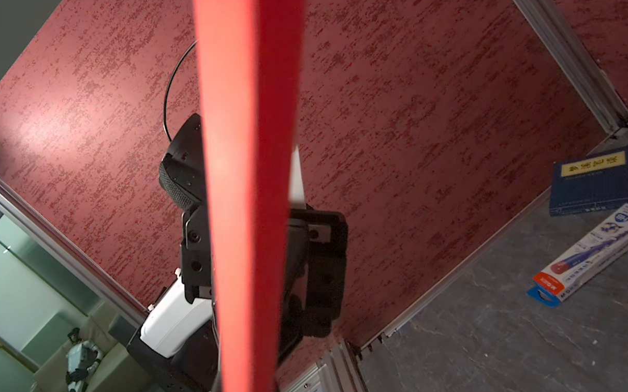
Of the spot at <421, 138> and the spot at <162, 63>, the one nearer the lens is the spot at <162, 63>.
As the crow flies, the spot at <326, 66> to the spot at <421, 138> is 25.1 cm.
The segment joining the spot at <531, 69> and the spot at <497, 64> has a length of 7.3 cm.
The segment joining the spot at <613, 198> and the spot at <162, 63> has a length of 83.0 cm.
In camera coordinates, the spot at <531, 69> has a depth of 79.7 cm.
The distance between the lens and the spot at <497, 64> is 77.9 cm.
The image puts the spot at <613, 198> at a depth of 70.4 cm.
